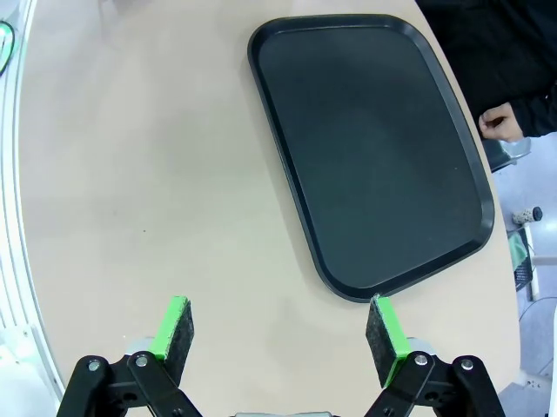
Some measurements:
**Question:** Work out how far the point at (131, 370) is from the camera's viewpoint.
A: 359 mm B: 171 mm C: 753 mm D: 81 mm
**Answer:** D

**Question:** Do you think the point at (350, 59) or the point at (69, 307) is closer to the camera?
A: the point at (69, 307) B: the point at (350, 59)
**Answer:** A

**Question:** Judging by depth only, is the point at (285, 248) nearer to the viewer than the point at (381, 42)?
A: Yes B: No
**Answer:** A

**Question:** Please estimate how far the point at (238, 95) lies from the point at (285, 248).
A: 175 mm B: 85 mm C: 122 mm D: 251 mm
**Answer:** A

